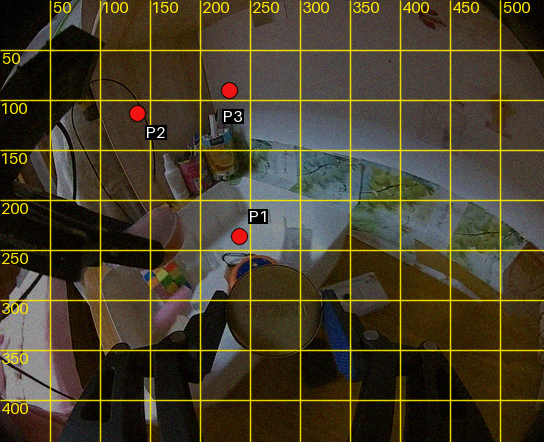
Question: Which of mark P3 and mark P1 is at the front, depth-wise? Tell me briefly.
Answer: Mark P1 is in front.

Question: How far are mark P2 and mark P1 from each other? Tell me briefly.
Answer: It's about 38.8 cm.

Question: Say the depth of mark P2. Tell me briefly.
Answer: Maybe 37.6 cm.

